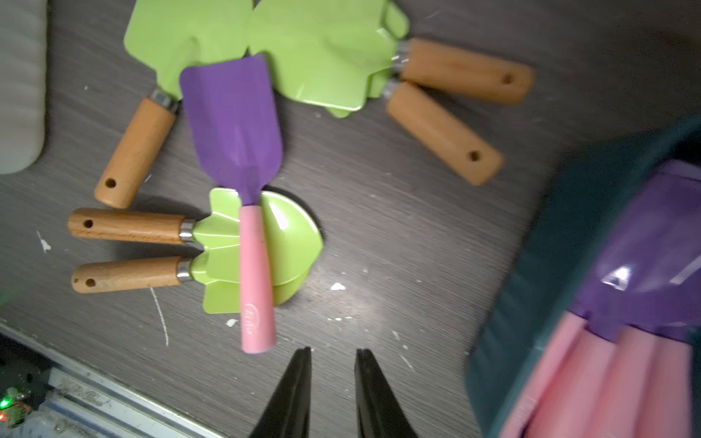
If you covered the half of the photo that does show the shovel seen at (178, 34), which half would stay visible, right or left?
right

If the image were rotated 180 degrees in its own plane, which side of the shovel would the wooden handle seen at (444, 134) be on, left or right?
left

